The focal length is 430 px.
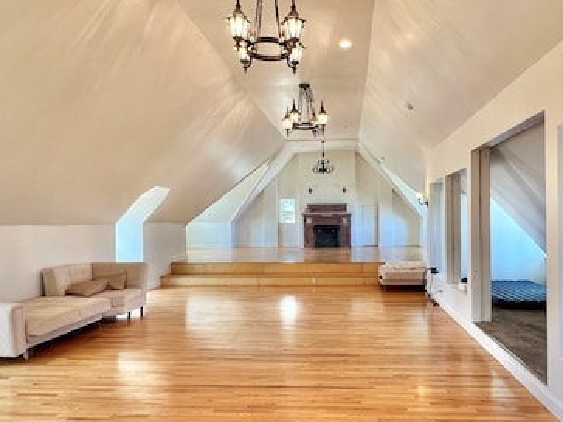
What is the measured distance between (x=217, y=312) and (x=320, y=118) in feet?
10.4

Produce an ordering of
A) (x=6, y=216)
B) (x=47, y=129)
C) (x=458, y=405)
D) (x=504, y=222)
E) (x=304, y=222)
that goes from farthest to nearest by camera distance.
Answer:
(x=304, y=222) → (x=504, y=222) → (x=6, y=216) → (x=47, y=129) → (x=458, y=405)

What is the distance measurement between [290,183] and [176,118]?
9.71 metres

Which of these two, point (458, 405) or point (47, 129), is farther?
point (47, 129)

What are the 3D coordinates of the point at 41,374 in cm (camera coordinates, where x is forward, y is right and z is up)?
(401, -208, -144)

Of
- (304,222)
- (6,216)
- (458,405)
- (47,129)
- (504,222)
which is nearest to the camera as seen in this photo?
(458,405)

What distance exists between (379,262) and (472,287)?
4628 millimetres

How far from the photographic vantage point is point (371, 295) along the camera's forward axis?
7.45 meters

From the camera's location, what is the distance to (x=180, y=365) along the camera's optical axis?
4.09 m

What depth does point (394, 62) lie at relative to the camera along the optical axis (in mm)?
4737

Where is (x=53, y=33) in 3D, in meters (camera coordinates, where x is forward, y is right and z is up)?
(3.63, -1.74, 1.37)

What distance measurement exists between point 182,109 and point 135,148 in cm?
82

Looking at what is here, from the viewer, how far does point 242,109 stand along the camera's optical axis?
7.46 meters

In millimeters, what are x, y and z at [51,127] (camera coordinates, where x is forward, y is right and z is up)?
(4595, -2238, 814)

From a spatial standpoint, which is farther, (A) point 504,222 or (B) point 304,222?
(B) point 304,222

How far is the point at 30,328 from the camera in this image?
4470 millimetres

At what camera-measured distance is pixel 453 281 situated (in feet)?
19.2

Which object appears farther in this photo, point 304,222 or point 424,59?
point 304,222

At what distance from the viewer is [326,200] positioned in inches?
607

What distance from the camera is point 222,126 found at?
7.53 meters

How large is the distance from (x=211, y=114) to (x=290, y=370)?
436 centimetres

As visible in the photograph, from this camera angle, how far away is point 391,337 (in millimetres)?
4704

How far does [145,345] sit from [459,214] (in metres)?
4.41
